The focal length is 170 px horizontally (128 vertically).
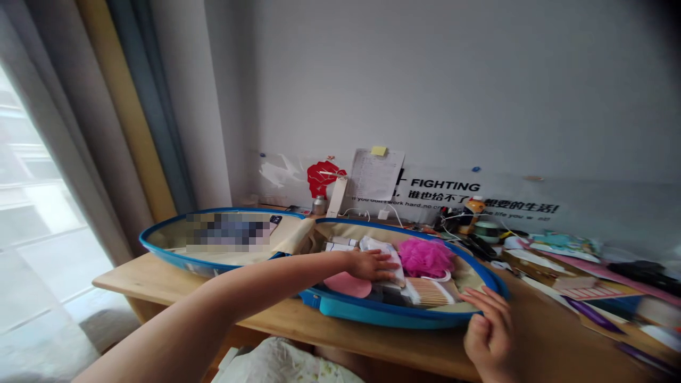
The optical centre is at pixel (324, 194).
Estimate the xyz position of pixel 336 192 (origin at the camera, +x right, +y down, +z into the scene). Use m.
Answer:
(0.056, -0.012, 0.812)

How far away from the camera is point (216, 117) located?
0.612m

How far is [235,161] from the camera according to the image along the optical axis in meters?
0.869

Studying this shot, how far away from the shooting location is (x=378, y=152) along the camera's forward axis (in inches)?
28.02

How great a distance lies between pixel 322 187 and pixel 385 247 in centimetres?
48.7

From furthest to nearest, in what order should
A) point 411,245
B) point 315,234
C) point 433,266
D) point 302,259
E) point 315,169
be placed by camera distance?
1. point 315,169
2. point 315,234
3. point 411,245
4. point 433,266
5. point 302,259

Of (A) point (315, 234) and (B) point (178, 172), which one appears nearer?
(A) point (315, 234)

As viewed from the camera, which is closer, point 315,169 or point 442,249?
point 442,249

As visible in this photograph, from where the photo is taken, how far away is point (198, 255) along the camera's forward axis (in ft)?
1.284

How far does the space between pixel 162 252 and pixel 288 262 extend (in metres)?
0.341

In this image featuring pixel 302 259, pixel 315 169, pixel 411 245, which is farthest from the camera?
pixel 315 169

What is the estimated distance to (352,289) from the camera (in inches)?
12.76

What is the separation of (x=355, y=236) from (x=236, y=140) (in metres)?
0.809

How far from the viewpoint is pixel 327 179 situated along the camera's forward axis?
83.0cm

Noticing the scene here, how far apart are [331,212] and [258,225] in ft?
1.114

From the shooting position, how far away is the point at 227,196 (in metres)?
0.773

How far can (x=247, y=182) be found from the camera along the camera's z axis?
88.7 cm

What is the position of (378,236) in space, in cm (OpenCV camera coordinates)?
(17.3, 17.9, 54.4)

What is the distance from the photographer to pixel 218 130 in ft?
2.083

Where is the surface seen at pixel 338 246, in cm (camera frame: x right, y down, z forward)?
(3.8, 20.0, 49.2)

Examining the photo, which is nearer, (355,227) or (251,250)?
(355,227)

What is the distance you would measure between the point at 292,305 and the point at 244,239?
37.2cm

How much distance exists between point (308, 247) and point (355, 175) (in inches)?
20.10
